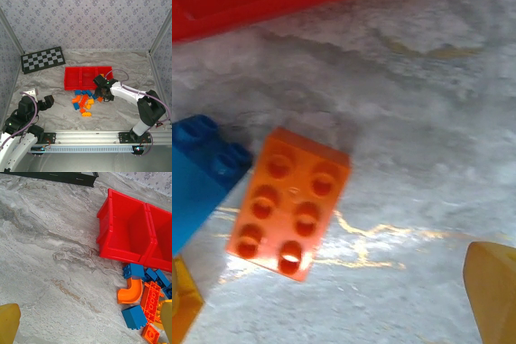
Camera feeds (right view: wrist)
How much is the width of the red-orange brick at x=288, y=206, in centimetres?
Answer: Approximately 3.1 cm
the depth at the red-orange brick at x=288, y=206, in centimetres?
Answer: Approximately 12.4 cm
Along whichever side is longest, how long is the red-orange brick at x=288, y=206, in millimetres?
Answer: Approximately 49 mm
